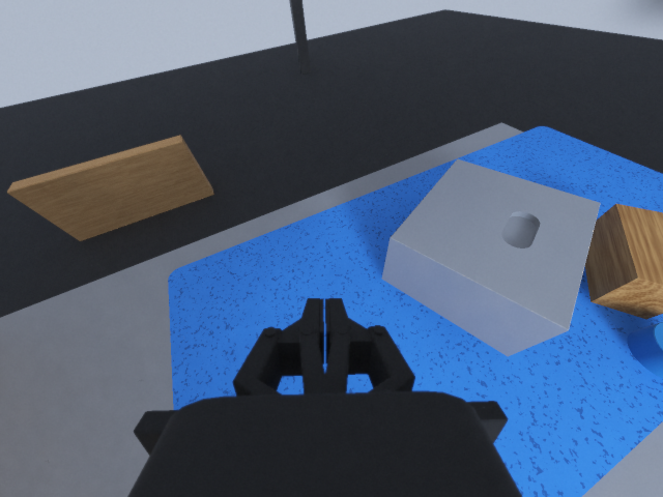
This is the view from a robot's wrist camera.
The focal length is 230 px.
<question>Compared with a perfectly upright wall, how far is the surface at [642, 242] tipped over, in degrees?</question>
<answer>90</answer>
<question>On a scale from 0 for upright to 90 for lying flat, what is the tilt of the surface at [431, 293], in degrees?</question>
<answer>0</answer>
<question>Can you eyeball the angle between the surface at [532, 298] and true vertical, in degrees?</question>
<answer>90</answer>
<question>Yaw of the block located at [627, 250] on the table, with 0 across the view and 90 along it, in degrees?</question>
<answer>63</answer>
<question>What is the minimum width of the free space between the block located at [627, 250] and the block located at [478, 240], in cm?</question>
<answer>3.1</answer>
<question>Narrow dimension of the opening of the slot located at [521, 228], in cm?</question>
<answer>2.0</answer>
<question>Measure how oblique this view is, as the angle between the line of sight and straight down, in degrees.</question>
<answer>37</answer>
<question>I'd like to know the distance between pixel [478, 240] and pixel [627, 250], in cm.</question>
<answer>13.0</answer>
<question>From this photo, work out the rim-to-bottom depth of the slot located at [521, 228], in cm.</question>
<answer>0.5</answer>
